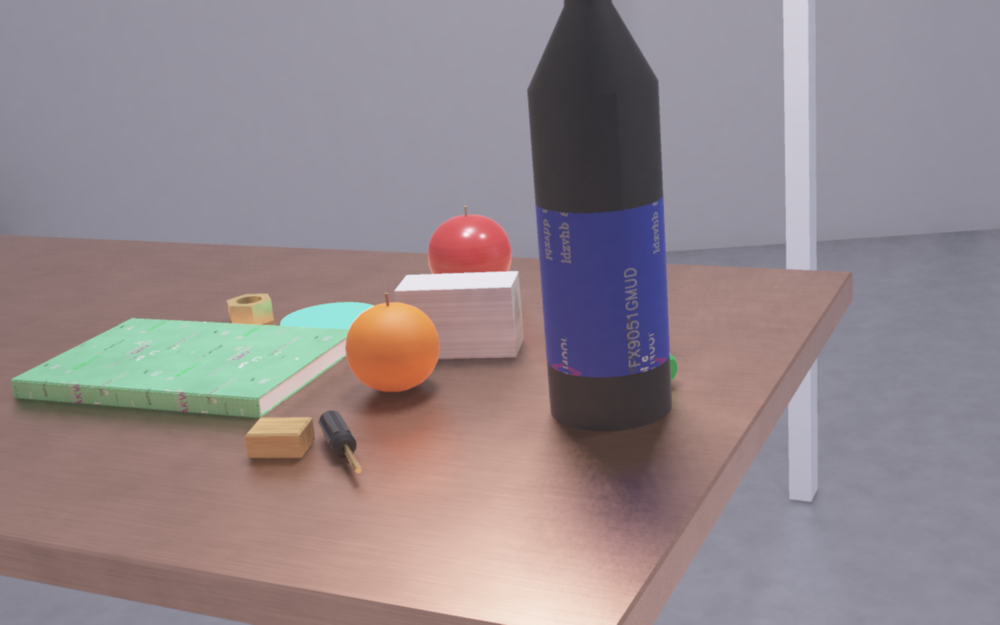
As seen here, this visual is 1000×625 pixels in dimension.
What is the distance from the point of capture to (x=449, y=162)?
4.008 meters

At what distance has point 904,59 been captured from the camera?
3872mm

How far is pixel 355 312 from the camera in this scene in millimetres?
1187

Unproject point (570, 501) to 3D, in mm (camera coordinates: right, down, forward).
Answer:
(43, 116, 785)

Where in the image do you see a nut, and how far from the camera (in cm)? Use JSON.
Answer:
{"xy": [251, 309], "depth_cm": 117.6}

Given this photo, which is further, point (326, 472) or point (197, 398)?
point (197, 398)

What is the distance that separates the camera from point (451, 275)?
1072mm

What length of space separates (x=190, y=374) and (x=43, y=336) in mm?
264

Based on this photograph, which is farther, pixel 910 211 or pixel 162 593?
pixel 910 211

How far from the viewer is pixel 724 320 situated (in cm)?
109.2

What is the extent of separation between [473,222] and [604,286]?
0.366 meters

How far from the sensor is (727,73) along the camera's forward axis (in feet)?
12.792

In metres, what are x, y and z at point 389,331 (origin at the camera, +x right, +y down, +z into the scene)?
(-0.083, 0.014, 0.956)

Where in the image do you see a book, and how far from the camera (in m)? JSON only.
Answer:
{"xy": [187, 366], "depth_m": 1.039}

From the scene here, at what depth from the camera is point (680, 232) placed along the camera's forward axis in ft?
13.302

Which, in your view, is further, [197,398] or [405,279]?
[405,279]

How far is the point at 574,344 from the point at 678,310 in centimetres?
27.8

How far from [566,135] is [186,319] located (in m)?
0.536

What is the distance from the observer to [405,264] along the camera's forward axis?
1.352m
